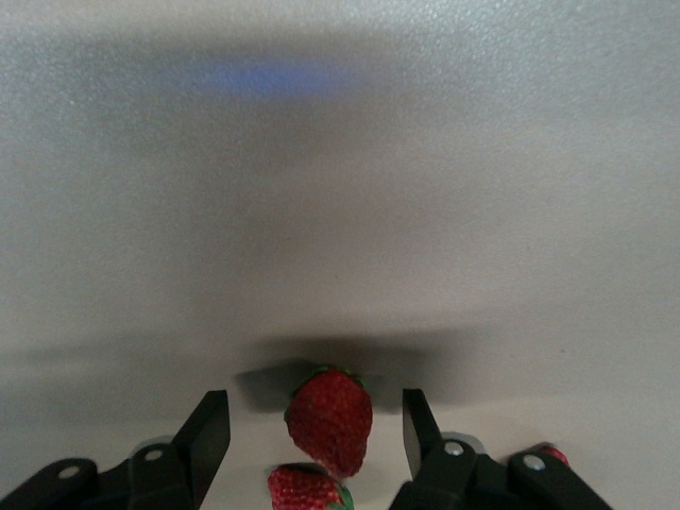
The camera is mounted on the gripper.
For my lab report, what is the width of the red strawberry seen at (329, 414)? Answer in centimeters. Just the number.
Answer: 3.0
